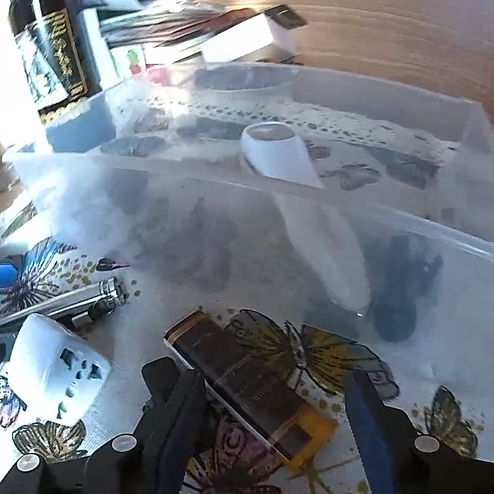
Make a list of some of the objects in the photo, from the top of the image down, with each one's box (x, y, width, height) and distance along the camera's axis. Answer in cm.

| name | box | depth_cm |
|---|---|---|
| white small box | [201, 14, 96, 49] | 23.5 |
| brown rectangular box | [165, 311, 171, 159] | 12.7 |
| white plastic adapter | [7, 314, 104, 112] | 10.9 |

